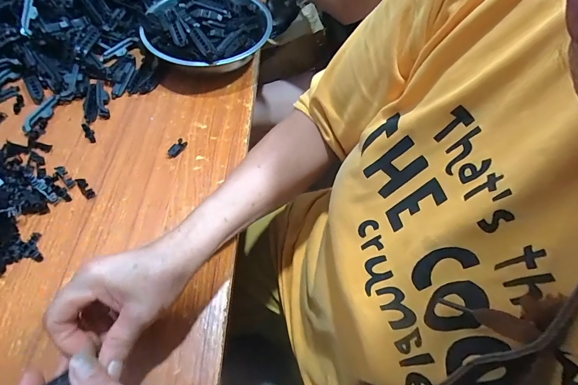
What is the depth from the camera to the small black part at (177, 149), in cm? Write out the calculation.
Opposite edges: (168, 157), (185, 140)
Physical span across the view ~ 3.3 cm
Span in the image = sqrt((185 - 168)**2 + (157 - 140)**2) = 24 px
Focal length ~ 330 px
Depth = focal length * physical span / span in the image = 330 * 3.3 / 24 = 45.4 cm
